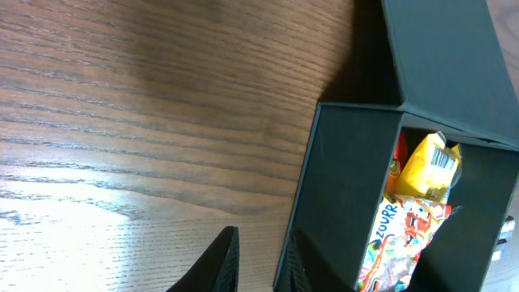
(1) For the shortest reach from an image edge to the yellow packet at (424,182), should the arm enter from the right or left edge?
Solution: right
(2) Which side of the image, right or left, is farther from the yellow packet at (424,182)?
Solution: left
